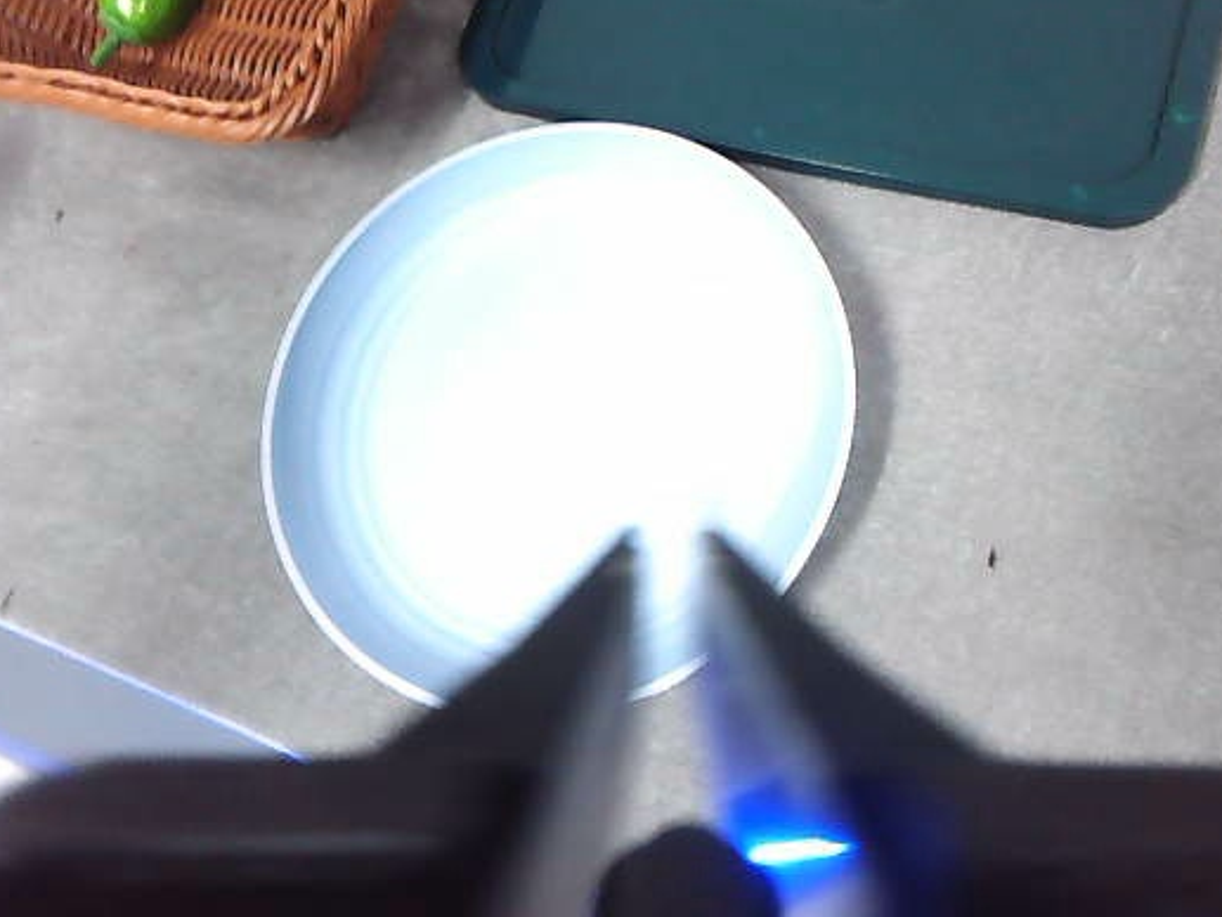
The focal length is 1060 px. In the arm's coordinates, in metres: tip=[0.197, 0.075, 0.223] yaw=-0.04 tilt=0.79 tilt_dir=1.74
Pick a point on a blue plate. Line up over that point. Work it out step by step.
Blue plate: pixel (561, 398)
Where the gripper would land: (812, 722)
Error right in the picture ≈ -0.081 m
Error up in the picture ≈ 0.106 m
Picture right, in the arm's axes = (cos(yaw), sin(yaw)) = (cos(-0.04), sin(-0.04)) = (0.999, -0.040)
Picture up, in the arm's axes = (-sin(yaw), cos(yaw)) = (0.040, 0.999)
Move = error right · picture right + error up · picture up = -0.081 · (0.999, -0.040) + 0.106 · (0.040, 0.999) = (-0.077, 0.109) m
Target = tip + move = (0.197, 0.075) + (-0.077, 0.109) = (0.120, 0.184) m
Length of the move = √((-0.077)² + 0.109²) = 0.133 m
Lined up to begin with (within 0.02 m)? 0.133 ≥ 0.02, so no
